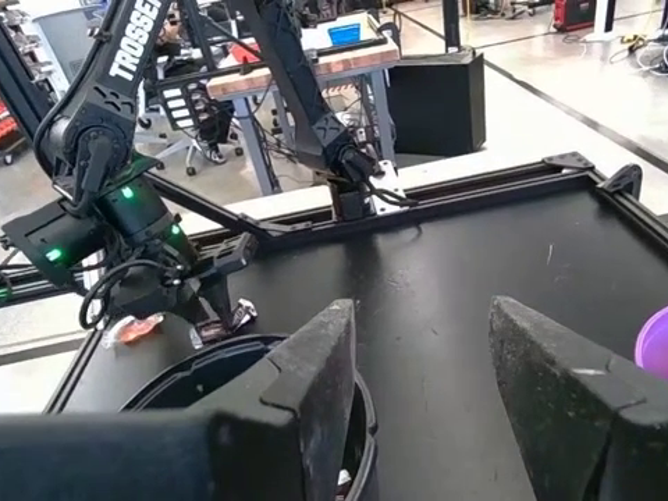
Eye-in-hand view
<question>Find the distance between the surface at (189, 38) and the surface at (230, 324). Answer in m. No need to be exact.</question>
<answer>1.86</answer>
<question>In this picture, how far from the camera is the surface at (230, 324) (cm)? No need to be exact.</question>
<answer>55</answer>
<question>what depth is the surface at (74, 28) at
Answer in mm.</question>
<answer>3488</answer>
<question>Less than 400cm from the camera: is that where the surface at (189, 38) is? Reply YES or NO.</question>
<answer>YES.</answer>
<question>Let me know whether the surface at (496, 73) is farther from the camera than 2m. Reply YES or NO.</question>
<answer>YES.</answer>
